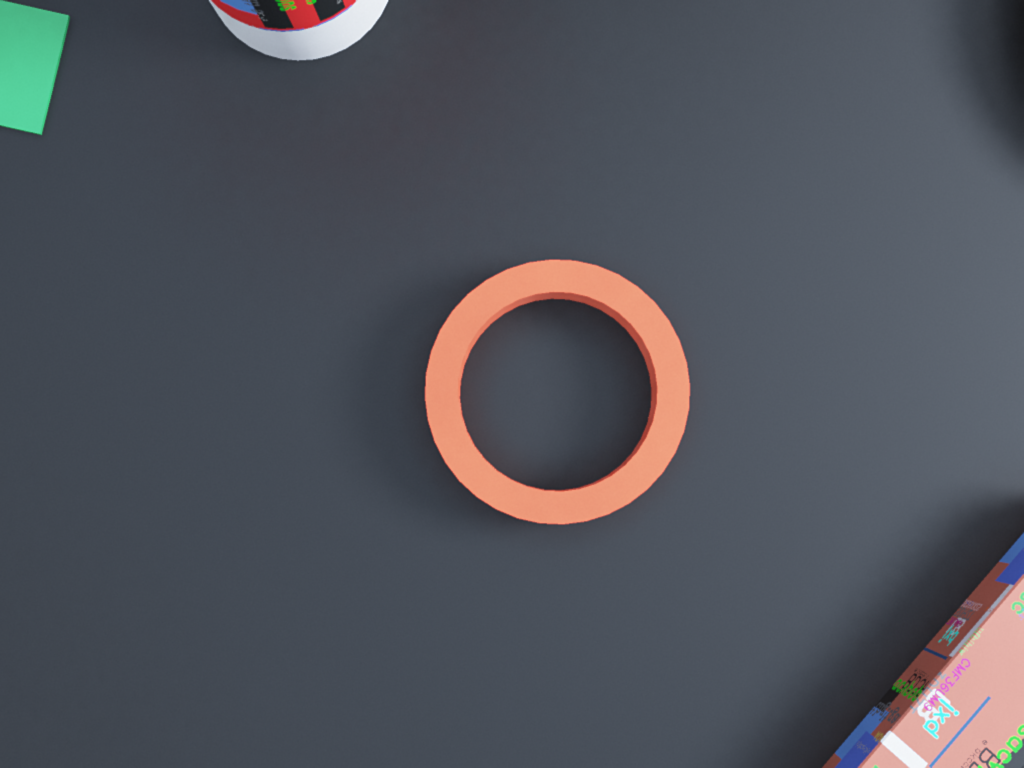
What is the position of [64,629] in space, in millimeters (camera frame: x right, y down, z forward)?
(-176, 96, 591)

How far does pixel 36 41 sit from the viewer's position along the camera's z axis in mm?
601

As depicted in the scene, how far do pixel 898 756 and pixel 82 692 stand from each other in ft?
1.025

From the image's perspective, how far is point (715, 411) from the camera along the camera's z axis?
59.5 cm

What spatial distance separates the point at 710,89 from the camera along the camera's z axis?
0.602 m

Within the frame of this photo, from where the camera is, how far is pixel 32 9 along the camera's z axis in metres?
0.602

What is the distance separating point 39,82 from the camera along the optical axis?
600 mm

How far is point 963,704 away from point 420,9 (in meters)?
0.340

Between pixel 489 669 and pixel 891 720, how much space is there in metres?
0.153

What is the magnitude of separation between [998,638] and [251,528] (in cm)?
28.7

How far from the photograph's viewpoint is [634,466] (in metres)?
0.570

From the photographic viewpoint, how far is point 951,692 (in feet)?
1.817

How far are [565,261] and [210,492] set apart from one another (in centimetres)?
16.7

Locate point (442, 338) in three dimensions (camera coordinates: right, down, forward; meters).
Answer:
(-0.026, -0.017, 0.573)

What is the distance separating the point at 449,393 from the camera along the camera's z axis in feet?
1.876

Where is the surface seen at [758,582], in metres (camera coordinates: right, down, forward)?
(0.097, 0.078, 0.592)

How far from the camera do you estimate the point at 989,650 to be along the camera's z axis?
55.5cm

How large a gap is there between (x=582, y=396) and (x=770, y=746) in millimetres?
155
